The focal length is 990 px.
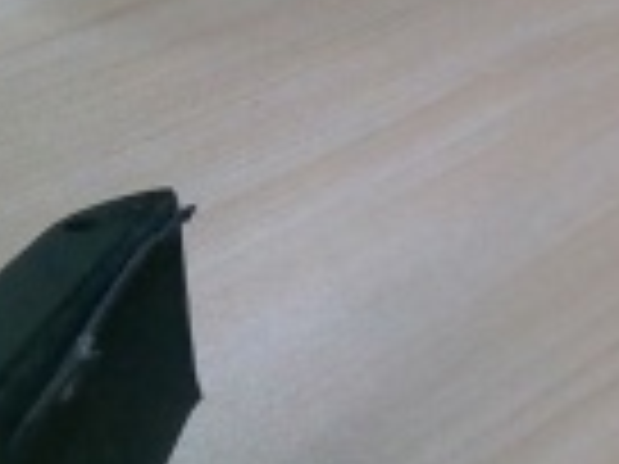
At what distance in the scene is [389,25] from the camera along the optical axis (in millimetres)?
202

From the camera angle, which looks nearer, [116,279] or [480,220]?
[116,279]

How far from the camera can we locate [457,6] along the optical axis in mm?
208

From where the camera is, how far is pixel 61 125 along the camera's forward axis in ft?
0.580

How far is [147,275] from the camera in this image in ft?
0.291

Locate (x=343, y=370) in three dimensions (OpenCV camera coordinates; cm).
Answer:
(0.6, 2.2, 16.2)

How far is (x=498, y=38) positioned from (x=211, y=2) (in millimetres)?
59

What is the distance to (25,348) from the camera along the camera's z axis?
0.237 ft

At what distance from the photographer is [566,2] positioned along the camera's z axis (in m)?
0.215

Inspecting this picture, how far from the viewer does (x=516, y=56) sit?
0.203 metres

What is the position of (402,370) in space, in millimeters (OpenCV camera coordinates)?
(16, 23, 163)

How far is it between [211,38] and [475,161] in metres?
0.056

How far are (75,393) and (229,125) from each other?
4.36 inches

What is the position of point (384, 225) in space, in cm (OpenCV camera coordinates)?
(1.4, -0.1, 17.7)

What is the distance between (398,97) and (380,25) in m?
0.019

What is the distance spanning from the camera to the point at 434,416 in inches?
6.29

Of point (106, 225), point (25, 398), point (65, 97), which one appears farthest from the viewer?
point (65, 97)

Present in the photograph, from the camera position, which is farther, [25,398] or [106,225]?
[106,225]

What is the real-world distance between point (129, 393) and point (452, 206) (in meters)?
0.106

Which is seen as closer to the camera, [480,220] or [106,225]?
[106,225]

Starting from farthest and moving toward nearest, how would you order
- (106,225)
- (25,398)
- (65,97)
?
1. (65,97)
2. (106,225)
3. (25,398)

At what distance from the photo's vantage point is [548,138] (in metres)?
0.193
